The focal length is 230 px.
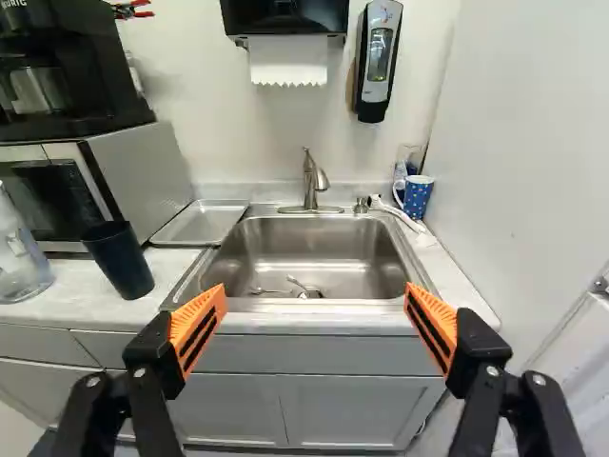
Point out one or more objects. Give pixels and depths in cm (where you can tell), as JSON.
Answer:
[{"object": "sink", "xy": [333, 248], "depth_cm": 83.6}, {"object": "shallow metal tray", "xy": [200, 223], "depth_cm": 77.5}, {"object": "faucet", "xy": [312, 181]}, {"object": "pale counter", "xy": [461, 277], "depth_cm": 53.6}, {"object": "dotted mug", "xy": [416, 196], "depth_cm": 71.5}, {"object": "clear glass", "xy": [408, 162]}]

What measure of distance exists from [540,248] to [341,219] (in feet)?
1.708

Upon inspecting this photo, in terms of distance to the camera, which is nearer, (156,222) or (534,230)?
(534,230)

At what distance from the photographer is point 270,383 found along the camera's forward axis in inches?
21.68

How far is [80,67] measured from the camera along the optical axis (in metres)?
0.490

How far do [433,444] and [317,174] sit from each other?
0.836 m

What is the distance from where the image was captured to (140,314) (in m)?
0.465

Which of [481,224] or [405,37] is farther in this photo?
[405,37]

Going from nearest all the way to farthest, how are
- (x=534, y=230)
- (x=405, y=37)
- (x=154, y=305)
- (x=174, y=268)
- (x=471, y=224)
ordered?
(x=534, y=230) → (x=154, y=305) → (x=471, y=224) → (x=174, y=268) → (x=405, y=37)

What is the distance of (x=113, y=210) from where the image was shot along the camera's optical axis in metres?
0.529

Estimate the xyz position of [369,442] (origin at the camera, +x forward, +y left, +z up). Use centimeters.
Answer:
(76.1, -19.4, -69.7)

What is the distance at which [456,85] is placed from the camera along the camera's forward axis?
23.37 inches

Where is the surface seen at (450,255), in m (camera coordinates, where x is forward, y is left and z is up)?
(0.605, -0.371, -0.046)

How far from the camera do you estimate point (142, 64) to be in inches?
27.51

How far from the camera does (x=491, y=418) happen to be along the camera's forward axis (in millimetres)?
84

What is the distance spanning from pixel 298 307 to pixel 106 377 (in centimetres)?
38.5

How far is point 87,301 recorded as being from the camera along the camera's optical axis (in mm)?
495

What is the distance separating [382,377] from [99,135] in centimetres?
86.2
